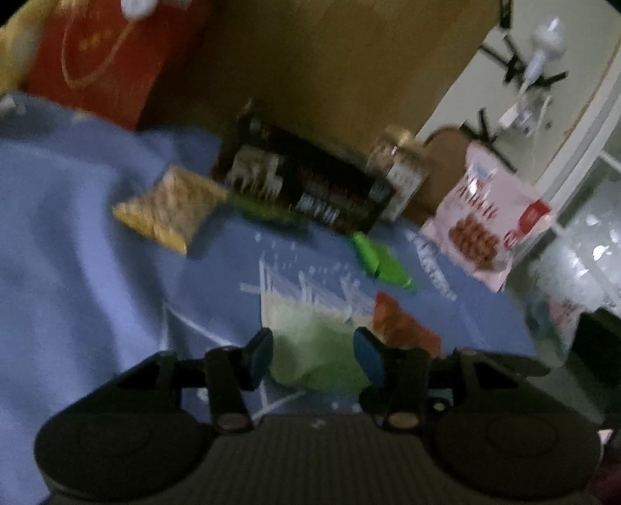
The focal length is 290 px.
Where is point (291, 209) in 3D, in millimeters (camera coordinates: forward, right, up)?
(307, -28, 62)

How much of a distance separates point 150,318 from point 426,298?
11.59 inches

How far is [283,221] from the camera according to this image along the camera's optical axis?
276 millimetres

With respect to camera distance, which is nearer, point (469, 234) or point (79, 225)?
point (79, 225)

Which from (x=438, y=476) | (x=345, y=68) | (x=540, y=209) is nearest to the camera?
(x=438, y=476)

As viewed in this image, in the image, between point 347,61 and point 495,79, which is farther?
point 495,79

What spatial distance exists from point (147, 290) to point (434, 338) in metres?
0.258

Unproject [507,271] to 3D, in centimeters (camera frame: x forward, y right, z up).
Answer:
(51.3, 39.5, -0.9)

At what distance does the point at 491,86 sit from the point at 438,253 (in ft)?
1.189

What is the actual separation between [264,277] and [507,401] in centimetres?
18.0

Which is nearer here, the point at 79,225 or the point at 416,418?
the point at 416,418

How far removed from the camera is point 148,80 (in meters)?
0.231

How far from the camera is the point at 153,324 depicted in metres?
0.131

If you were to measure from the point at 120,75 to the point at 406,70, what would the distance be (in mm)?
417

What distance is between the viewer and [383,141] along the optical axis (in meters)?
0.431

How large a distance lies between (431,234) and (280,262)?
1.385ft

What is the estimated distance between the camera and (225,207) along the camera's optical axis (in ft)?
0.806

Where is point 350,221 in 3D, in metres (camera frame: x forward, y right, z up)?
(0.329, 0.038, 0.052)

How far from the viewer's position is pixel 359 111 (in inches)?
16.81

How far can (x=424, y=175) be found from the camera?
0.432 metres

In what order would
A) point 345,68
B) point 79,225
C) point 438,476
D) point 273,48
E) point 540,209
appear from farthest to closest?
point 540,209 → point 345,68 → point 273,48 → point 79,225 → point 438,476

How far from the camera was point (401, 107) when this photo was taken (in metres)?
0.431

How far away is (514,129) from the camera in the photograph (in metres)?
0.444
